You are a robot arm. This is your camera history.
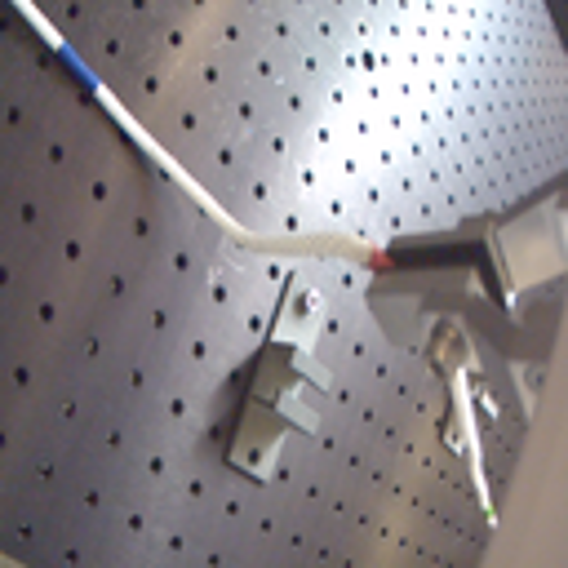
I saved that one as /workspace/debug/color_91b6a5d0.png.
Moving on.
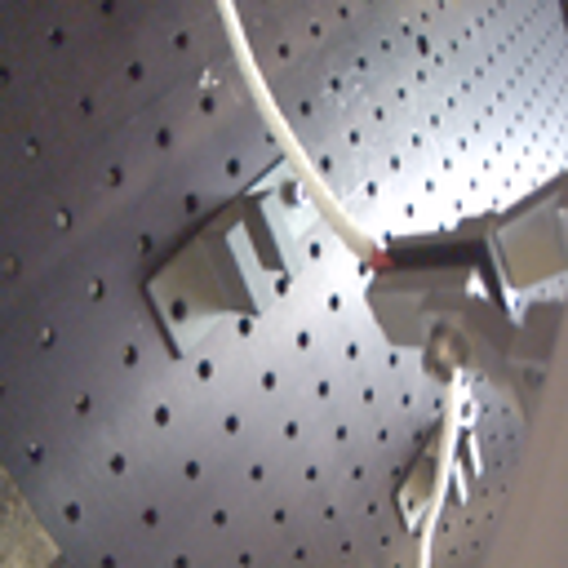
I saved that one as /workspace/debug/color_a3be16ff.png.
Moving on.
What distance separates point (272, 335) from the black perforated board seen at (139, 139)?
Approximately 9.3 cm.

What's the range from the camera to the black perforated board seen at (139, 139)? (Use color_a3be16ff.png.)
Somewhere near 18.3 cm.

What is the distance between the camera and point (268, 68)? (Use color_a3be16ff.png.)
It's about 21.9 cm away.

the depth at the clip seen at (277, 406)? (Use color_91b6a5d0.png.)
About 22.9 cm.

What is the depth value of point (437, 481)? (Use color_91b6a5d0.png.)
It's 35.0 cm away.

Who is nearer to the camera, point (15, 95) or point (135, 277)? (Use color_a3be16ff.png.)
Point (15, 95) is the nearer one.

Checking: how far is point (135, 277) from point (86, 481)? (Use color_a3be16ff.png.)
I get 6.7 cm.

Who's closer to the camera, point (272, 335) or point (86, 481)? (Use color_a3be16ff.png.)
Closer: point (86, 481)

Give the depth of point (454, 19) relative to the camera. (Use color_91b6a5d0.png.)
I'd say 37.5 cm.

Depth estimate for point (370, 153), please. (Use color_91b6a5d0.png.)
About 30.8 cm from the camera.

